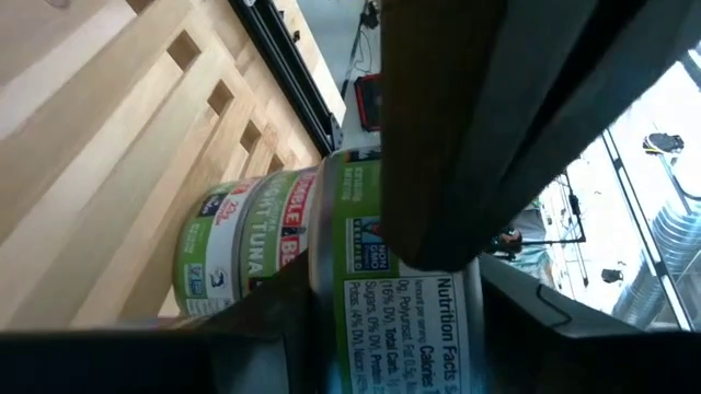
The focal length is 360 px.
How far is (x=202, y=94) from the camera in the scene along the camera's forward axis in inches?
6.47

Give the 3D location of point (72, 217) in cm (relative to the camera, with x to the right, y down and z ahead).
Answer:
(-8.6, 0.6, 10.9)

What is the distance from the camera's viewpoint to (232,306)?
6.6 centimetres

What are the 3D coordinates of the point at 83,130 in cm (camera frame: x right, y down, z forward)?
(-8.7, -2.2, 11.6)

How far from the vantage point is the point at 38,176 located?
0.103 m

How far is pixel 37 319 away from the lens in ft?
0.323

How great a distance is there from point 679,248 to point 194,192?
4.078 m

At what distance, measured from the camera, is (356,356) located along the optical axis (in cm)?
7.4

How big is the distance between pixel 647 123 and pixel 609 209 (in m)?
0.860

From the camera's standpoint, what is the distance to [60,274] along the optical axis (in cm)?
10.5

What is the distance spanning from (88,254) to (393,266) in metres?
0.100

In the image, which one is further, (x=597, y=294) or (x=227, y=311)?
(x=597, y=294)

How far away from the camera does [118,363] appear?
0.037 meters

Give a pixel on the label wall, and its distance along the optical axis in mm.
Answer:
[426, 317], 73 mm

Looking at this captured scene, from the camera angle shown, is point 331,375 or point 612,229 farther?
point 612,229

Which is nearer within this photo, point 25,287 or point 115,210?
point 25,287

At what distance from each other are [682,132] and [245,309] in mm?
4165

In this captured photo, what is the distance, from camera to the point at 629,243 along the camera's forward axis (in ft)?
10.792

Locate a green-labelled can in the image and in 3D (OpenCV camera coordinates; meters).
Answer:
[395,286], at (0.010, 0.019, 0.075)
